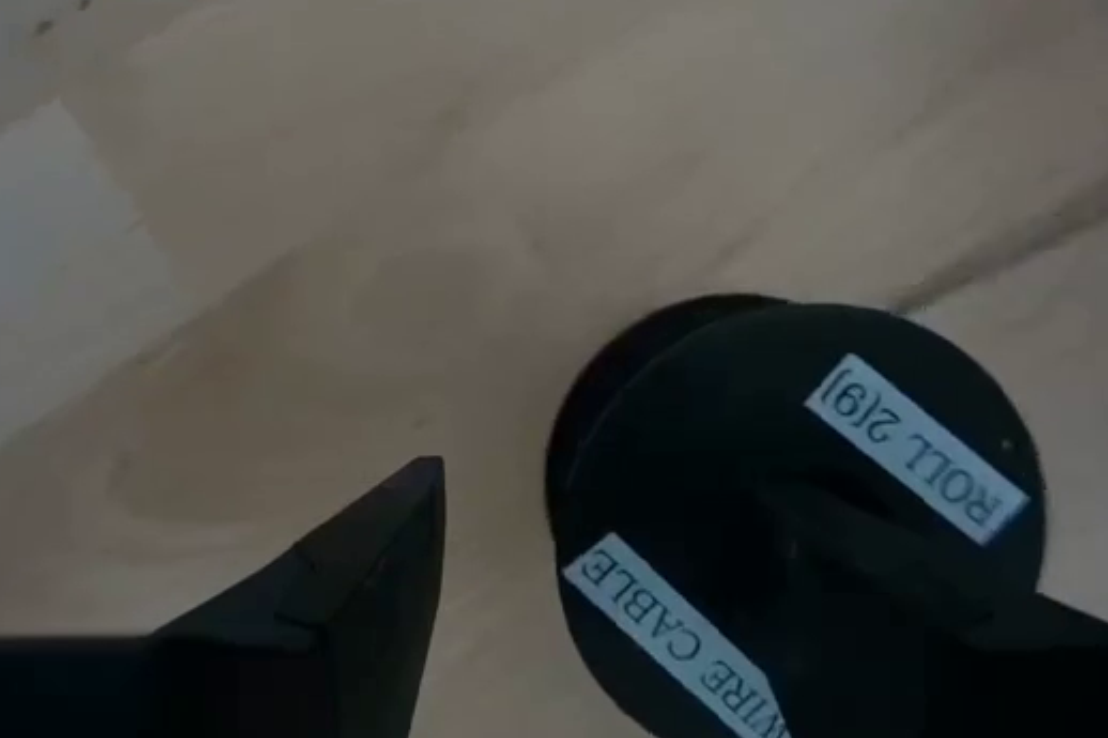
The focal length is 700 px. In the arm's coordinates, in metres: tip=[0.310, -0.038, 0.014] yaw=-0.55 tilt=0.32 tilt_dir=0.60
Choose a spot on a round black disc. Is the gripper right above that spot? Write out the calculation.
Round black disc: pixel (696, 458)
Spot straight below the gripper: (581, 488)
Offset right in the picture ≈ 0.011 m
Offset up in the picture ≈ 0.008 m
Picture right, in the arm's axes = (cos(yaw), sin(yaw)) = (cos(-0.55), sin(-0.55)) = (0.853, -0.523)
Picture up, in the arm's axes = (-sin(yaw), cos(yaw)) = (0.523, 0.853)
Move = offset right × picture right + offset up × picture up = 0.011 × (0.853, -0.523) + 0.008 × (0.523, 0.853) = (0.014, 0.001) m
New position = tip + move = (0.310, -0.038) + (0.014, 0.001) = (0.324, -0.037) m
Length of the move = √(0.014² + 0.001²) = 0.014 m
Lined up (within 0.02 m)? 0.014 < 0.02, so yes
